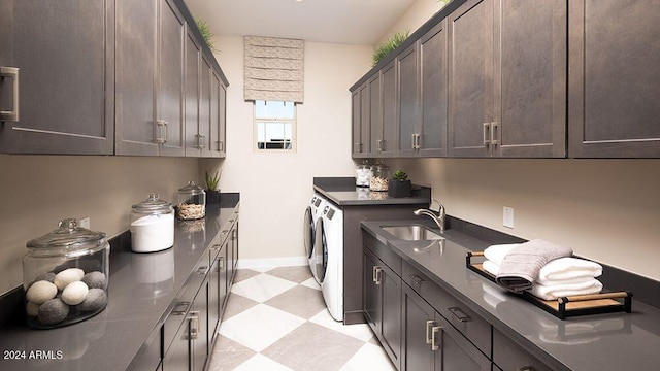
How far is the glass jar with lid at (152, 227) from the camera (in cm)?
185.1
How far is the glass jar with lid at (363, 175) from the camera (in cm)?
418.0
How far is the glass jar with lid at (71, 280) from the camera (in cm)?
109.8
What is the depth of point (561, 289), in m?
1.18
